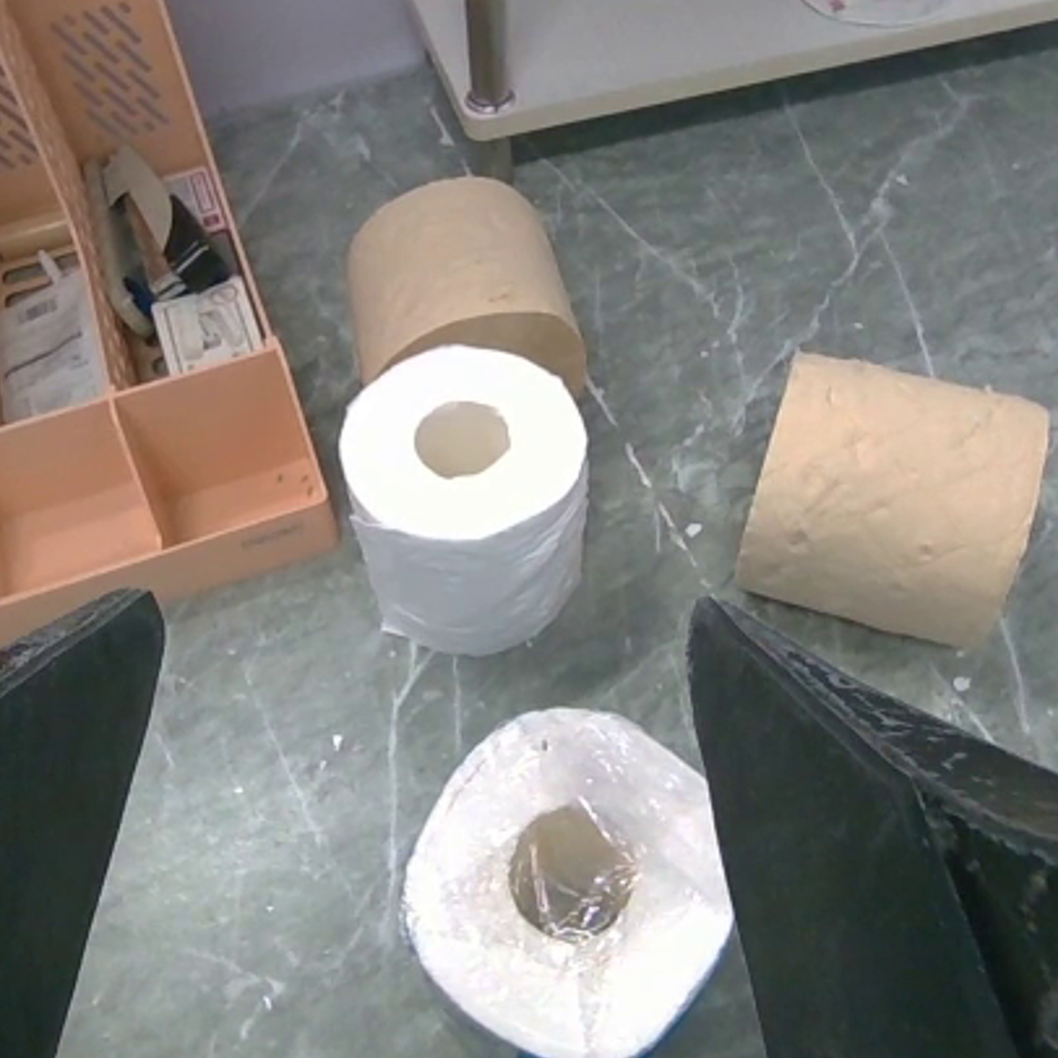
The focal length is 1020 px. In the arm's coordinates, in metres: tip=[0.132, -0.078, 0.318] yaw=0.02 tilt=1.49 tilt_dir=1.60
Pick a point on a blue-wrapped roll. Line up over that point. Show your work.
Blue-wrapped roll: pixel (561, 921)
Where the gripper would land: (506, 939)
Offset right in the image: about 0.017 m
Offset up in the image: about 0.006 m
Image right, in the arm's axes = (cos(yaw), sin(yaw)) = (cos(0.02), sin(0.02)) = (1.000, 0.020)
Image up, in the arm's axes = (-sin(yaw), cos(yaw)) = (-0.020, 1.000)
Move = offset right * image right + offset up * image up = 0.017 * (1.000, 0.020) + 0.006 * (-0.020, 1.000) = (0.017, 0.006) m
Target = tip + move = (0.132, -0.078) + (0.017, 0.006) = (0.149, -0.072) m
Distance to move = sqrt(0.017^2 + 0.006^2) = 0.018 m
Lined up before the move (within 0.02 m)? 0.018 < 0.02, so yes
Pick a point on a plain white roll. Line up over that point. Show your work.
Plain white roll: pixel (465, 491)
Where the gripper would land: (506, 939)
Offset right in the image: about -0.016 m
Offset up in the image: about 0.174 m
Image right, in the arm's axes = (cos(yaw), sin(yaw)) = (cos(0.02), sin(0.02)) = (1.000, 0.020)
Image up, in the arm's axes = (-sin(yaw), cos(yaw)) = (-0.020, 1.000)
Move = offset right * image right + offset up * image up = -0.016 * (1.000, 0.020) + 0.174 * (-0.020, 1.000) = (-0.019, 0.174) m
Target = tip + move = (0.132, -0.078) + (-0.019, 0.174) = (0.113, 0.096) m
Distance to move = sqrt((-0.019)^2 + 0.174^2) = 0.175 m
Lined up before the move (within 0.02 m)? 0.175 >= 0.02, so no
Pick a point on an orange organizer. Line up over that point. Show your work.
Orange organizer: pixel (217, 491)
Where the gripper would land: (506, 939)
Offset right in the image: about -0.155 m
Offset up in the image: about 0.249 m
Image right, in the arm's axes = (cos(yaw), sin(yaw)) = (cos(0.02), sin(0.02)) = (1.000, 0.020)
Image up, in the arm's axes = (-sin(yaw), cos(yaw)) = (-0.020, 1.000)
Move = offset right * image right + offset up * image up = -0.155 * (1.000, 0.020) + 0.249 * (-0.020, 1.000) = (-0.160, 0.246) m
Target = tip + move = (0.132, -0.078) + (-0.160, 0.246) = (-0.028, 0.168) m
Distance to move = sqrt((-0.160)^2 + 0.246^2) = 0.293 m
Lined up before the move (within 0.02 m)? 0.293 >= 0.02, so no
